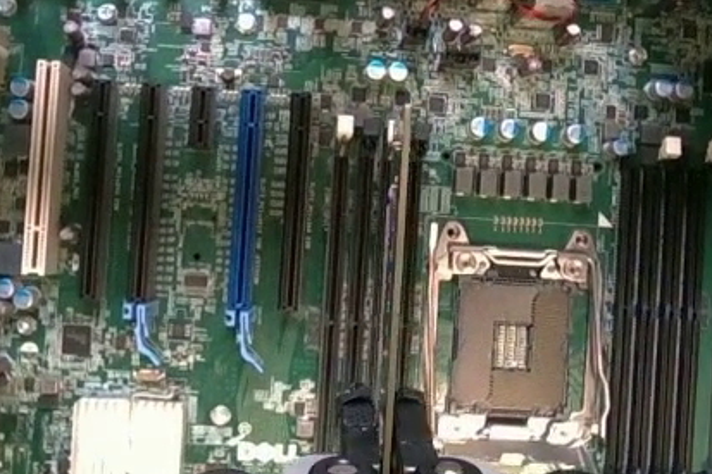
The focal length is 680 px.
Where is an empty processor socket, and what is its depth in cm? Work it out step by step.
Location: (512, 340)
Edges: (506, 412), (517, 283)
Size in the image = √((517 - 506)² + (412 - 283)²) = 129 px
Real size ≈ 5.5 cm
Depth = focal length × real size / size in the image = 680 × 5.5 / 129 = 29.0 cm
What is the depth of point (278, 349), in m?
0.285
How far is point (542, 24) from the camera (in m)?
0.292
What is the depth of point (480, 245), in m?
0.288
